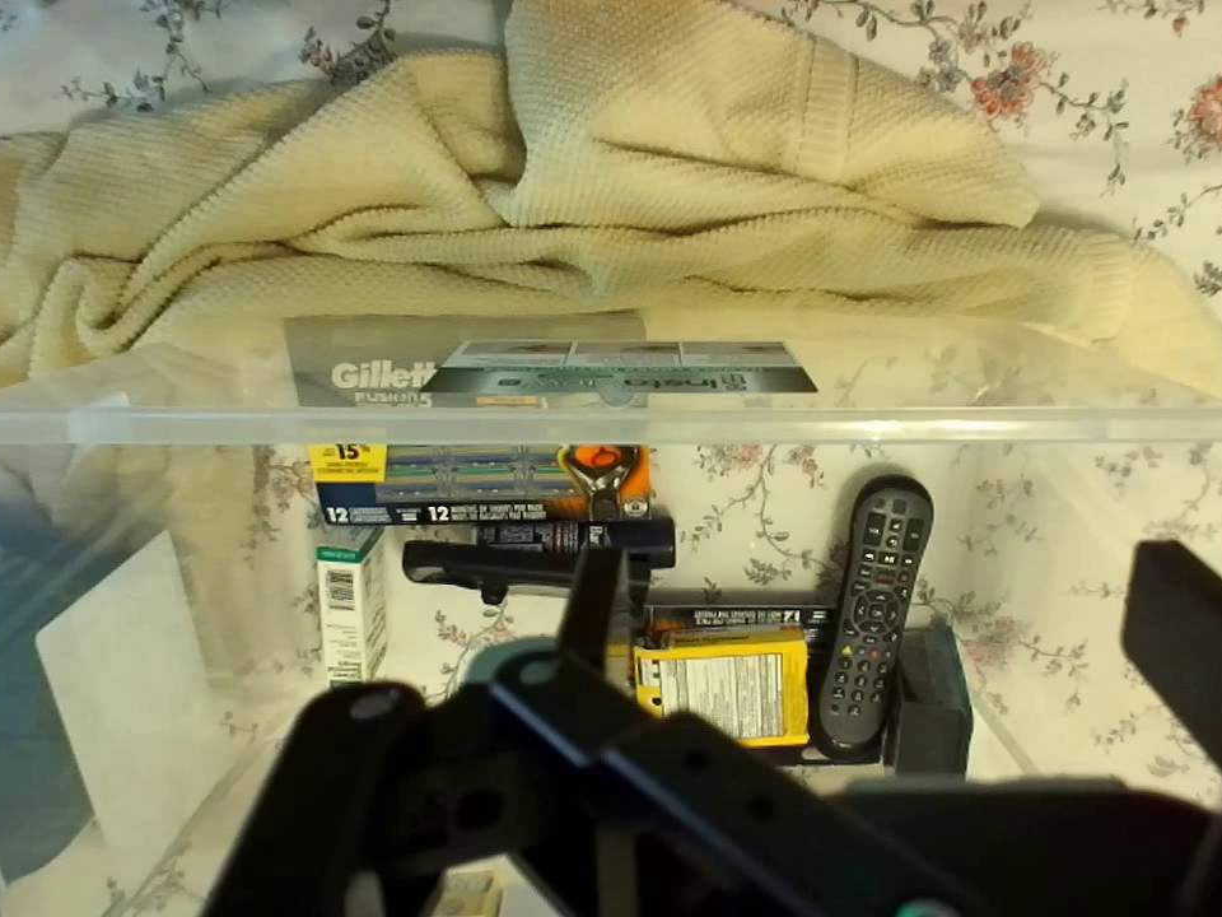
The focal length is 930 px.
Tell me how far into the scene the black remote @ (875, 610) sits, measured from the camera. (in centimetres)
~58.3 cm
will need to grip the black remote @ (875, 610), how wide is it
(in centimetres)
~4.2 cm
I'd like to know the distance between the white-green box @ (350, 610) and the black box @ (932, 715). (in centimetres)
~36.2 cm
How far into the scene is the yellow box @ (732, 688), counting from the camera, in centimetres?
~59.8 cm
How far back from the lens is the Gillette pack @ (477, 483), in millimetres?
~566 mm
